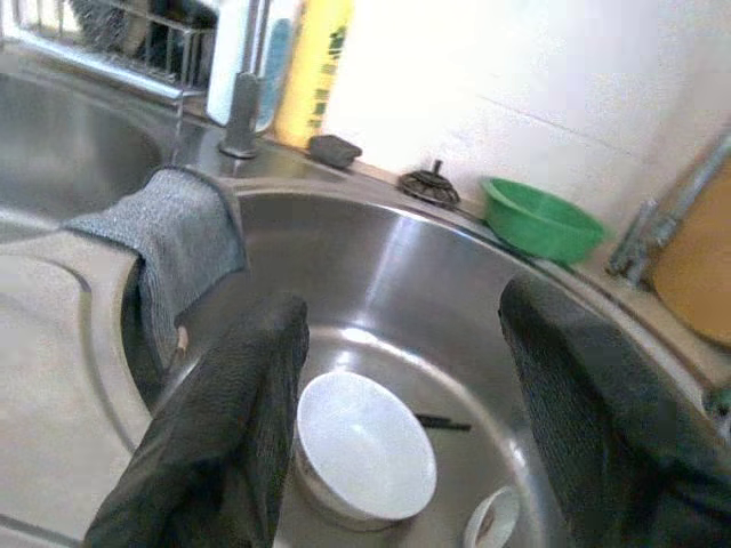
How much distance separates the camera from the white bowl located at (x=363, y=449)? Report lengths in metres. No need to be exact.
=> 0.40 m
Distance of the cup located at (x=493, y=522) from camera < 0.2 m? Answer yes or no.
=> no
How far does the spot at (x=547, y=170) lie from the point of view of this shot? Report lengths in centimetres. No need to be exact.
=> 54 cm
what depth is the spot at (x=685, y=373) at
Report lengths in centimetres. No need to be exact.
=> 35 cm
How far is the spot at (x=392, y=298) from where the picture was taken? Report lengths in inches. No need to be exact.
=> 19 in
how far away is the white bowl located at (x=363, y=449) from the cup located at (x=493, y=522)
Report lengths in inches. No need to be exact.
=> 5 in
